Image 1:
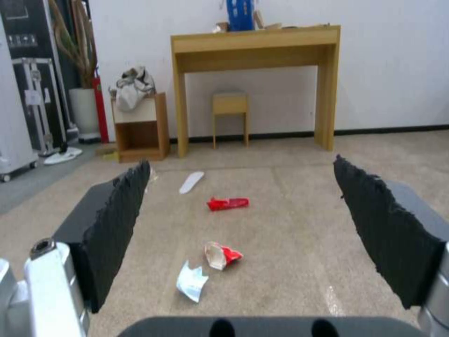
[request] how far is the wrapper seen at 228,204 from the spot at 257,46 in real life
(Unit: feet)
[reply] 3.8 ft
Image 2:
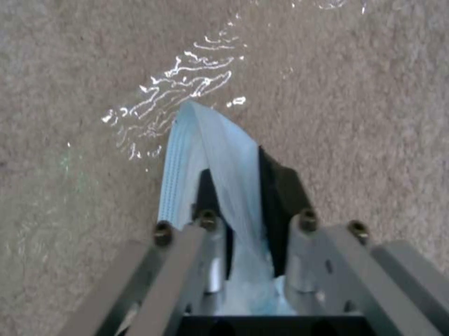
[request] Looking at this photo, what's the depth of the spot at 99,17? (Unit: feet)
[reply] 0.4 ft
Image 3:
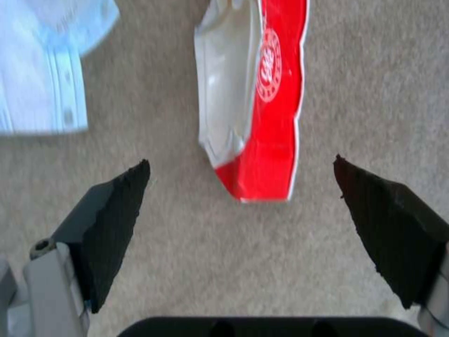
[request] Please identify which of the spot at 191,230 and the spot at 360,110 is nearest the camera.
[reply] the spot at 191,230
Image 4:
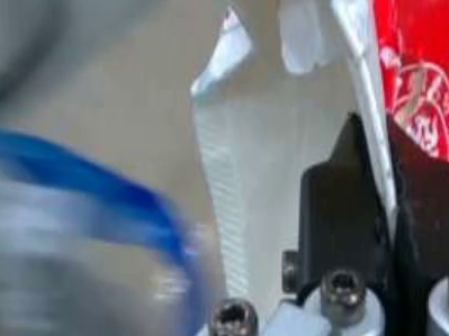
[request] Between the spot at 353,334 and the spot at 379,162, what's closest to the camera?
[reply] the spot at 353,334
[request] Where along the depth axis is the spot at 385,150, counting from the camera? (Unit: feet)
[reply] 0.4 ft
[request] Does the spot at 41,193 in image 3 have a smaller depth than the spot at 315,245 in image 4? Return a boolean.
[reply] false
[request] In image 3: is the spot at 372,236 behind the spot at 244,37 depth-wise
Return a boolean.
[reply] false
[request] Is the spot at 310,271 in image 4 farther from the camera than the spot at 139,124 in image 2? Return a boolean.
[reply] false
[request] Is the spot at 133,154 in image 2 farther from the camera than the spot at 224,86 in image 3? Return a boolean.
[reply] false
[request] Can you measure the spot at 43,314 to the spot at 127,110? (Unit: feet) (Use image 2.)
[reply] 0.4 ft
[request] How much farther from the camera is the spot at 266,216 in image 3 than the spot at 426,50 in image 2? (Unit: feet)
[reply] 0.3 ft
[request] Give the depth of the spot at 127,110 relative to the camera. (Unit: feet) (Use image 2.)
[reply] 0.4 ft
